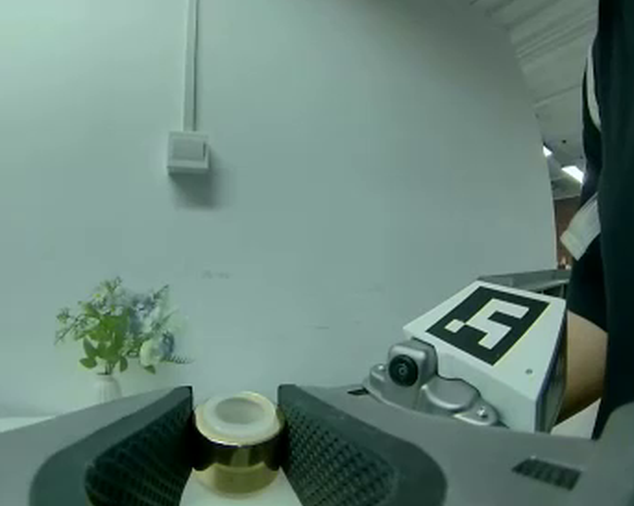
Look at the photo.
Input: Judging from the image, how far is the spot at (x=12, y=381) from the spot at (x=311, y=91) in m?
Output: 1.127
Input: the depth at the spot at (x=409, y=457) in m?
Output: 0.062
Input: What's the z-distance of the spot at (x=47, y=349) from the camera in m?
Output: 0.407
Input: What's the depth of the spot at (x=257, y=141) in this frame in m?
Output: 0.692
